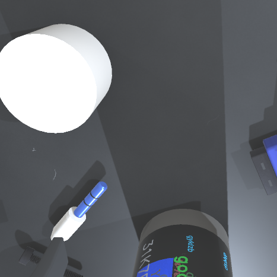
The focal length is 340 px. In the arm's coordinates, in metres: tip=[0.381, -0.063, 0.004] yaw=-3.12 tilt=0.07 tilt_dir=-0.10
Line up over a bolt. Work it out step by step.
Bolt: pixel (35, 259)
Where the gripper would land: (179, 193)
Offset right in the picture ≈ -0.098 m
Offset up in the picture ≈ -0.052 m
Picture right, in the arm's axes = (cos(yaw), sin(yaw)) = (cos(-3.12), sin(-3.12)) = (-1.000, -0.022)
Picture up, in the arm's axes = (-sin(yaw), cos(yaw)) = (0.022, -1.000)
Move = offset right · picture right + offset up · picture up = -0.098 · (-1.000, -0.022) + (-0.052) · (0.022, -1.000) = (0.097, 0.054) m
Goal = tip + move = (0.381, -0.063) + (0.097, 0.054) = (0.478, -0.009) m
Distance to move = √(0.097² + 0.054²) = 0.111 m
Lined up before the move (within 0.02 m)? 0.111 ≥ 0.02, so no
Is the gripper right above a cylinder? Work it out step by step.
Cylinder: pixel (53, 77)
Where the gripper would land: (179, 193)
Offset right in the picture ≈ -0.053 m
Offset up in the picture ≈ 0.082 m
Picture right, in the arm's axes = (cos(yaw), sin(yaw)) = (cos(-3.12), sin(-3.12)) = (-1.000, -0.022)
Picture up, in the arm's axes = (-sin(yaw), cos(yaw)) = (0.022, -1.000)
Move = offset right · picture right + offset up · picture up = -0.053 · (-1.000, -0.022) + 0.082 · (0.022, -1.000) = (0.055, -0.081) m
Goal = tip + move = (0.381, -0.063) + (0.055, -0.081) = (0.436, -0.144) m
Distance to move = √(0.055² + (-0.081)²) = 0.098 m
Lined up (within 0.02 m)? 0.098 ≥ 0.02, so no
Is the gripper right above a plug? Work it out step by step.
Plug: pixel (77, 213)
Where the gripper would land: (179, 193)
Offset right in the picture ≈ -0.063 m
Offset up in the picture ≈ -0.011 m
Picture right, in the arm's axes = (cos(yaw), sin(yaw)) = (cos(-3.12), sin(-3.12)) = (-1.000, -0.022)
Picture up, in the arm's axes = (-sin(yaw), cos(yaw)) = (0.022, -1.000)
Move = offset right · picture right + offset up · picture up = -0.063 · (-1.000, -0.022) + (-0.011) · (0.022, -1.000) = (0.063, 0.012) m
Goal = tip + move = (0.381, -0.063) + (0.063, 0.012) = (0.444, -0.051) m
Distance to move = √(0.063² + 0.012²) = 0.064 m
Lined up (within 0.02 m)? 0.064 ≥ 0.02, so no
